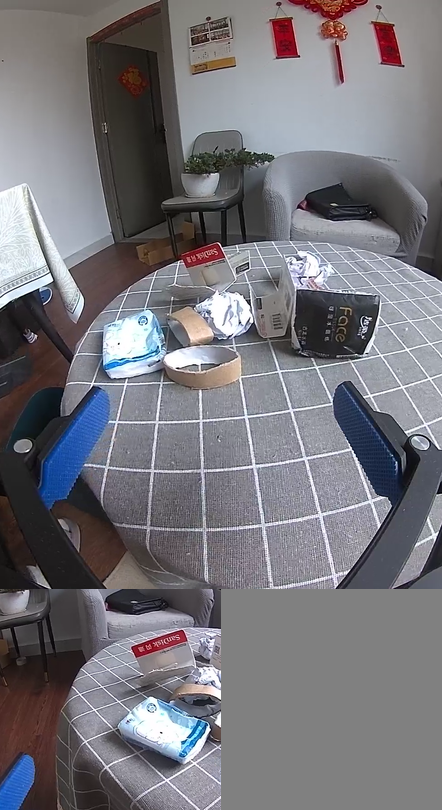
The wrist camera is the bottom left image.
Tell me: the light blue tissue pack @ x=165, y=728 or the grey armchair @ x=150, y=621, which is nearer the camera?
The light blue tissue pack
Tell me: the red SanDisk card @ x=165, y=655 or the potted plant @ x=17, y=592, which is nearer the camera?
The red SanDisk card
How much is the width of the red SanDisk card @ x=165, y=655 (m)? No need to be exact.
0.07 metres
